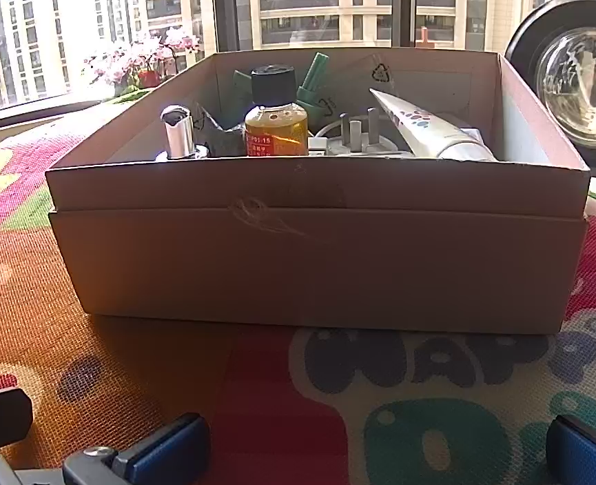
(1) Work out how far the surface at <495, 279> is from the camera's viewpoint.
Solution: roughly 168 millimeters
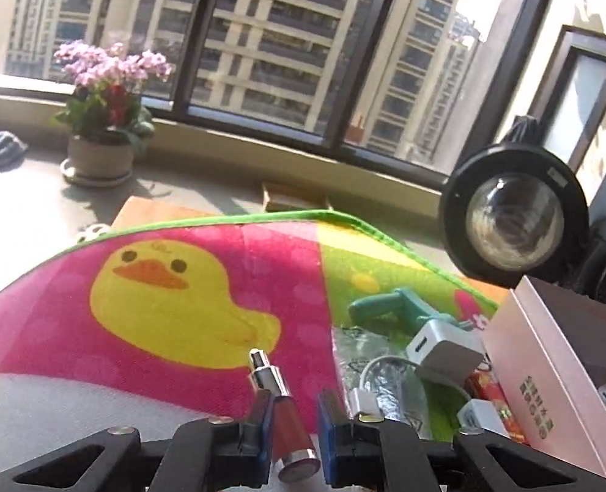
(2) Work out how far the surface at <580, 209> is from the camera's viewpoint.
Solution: roughly 1265 millimeters
